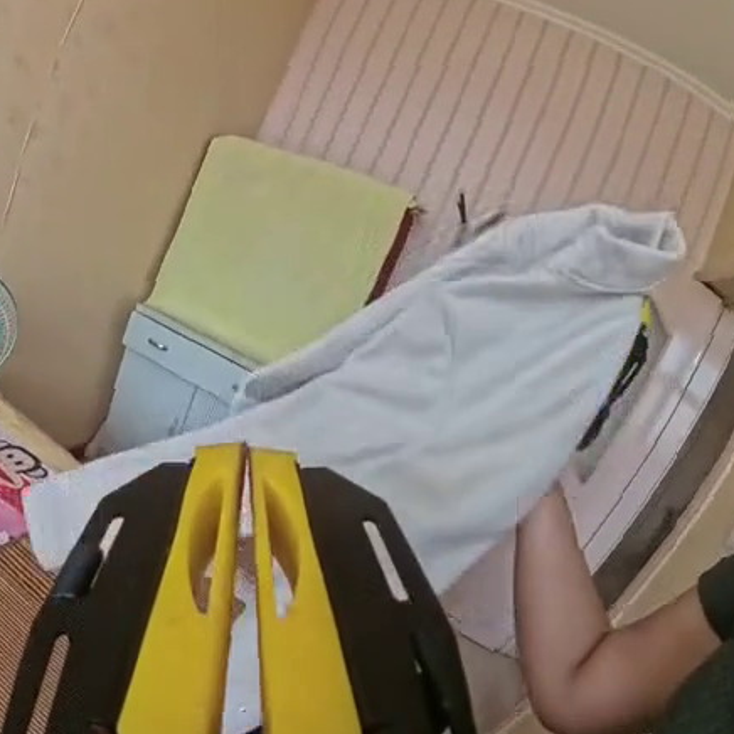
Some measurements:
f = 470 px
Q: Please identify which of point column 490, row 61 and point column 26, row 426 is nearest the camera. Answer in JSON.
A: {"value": "point column 26, row 426"}
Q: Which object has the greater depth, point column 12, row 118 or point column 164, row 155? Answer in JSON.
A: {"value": "point column 164, row 155"}
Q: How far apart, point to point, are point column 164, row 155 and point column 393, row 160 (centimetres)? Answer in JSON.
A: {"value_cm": 117}
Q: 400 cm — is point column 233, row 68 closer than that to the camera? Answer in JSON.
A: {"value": true}
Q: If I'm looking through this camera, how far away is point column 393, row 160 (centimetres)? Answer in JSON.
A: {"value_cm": 246}
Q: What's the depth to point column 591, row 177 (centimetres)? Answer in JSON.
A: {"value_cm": 236}
